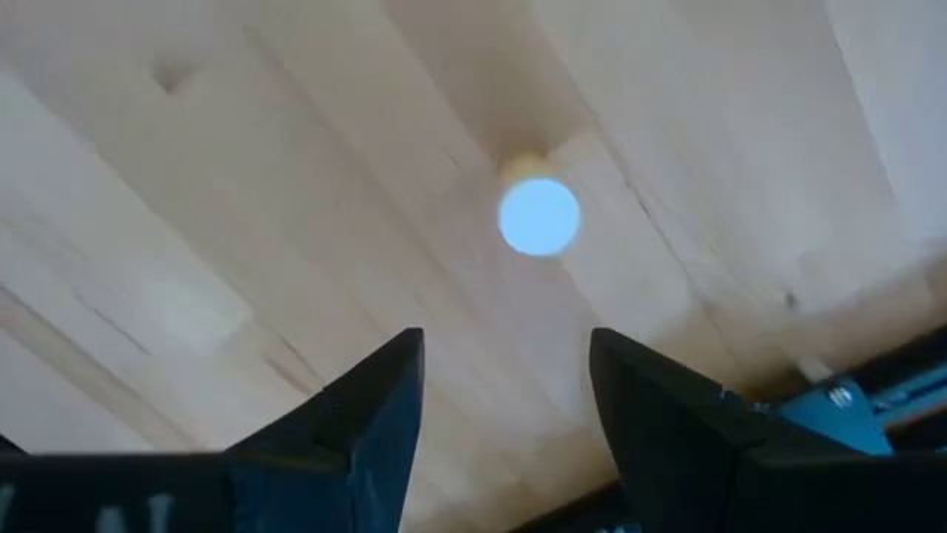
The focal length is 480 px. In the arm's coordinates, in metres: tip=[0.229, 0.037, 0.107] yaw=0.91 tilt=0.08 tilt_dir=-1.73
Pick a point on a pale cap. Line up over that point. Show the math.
Pale cap: at (539, 216)
Where the gripper would land: (512, 254)
Gap right in the image ≈ 0.009 m
Gap up in the image ≈ 0.013 m
Image right, in the arm's axes = (cos(yaw), sin(yaw)) = (cos(0.91), sin(0.91)) = (0.614, 0.790)
Image up, in the arm's axes = (-sin(yaw), cos(yaw)) = (-0.790, 0.614)
Move = gap right * image right + gap up * image up = 0.009 * (0.614, 0.790) + 0.013 * (-0.790, 0.614) = (-0.005, 0.015) m
Target = tip + move = (0.229, 0.037) + (-0.005, 0.015) = (0.224, 0.052) m
Distance to move = sqrt((-0.005)^2 + 0.015^2) = 0.016 m
Already lined up (within 0.02 m)? 0.016 < 0.02, so yes
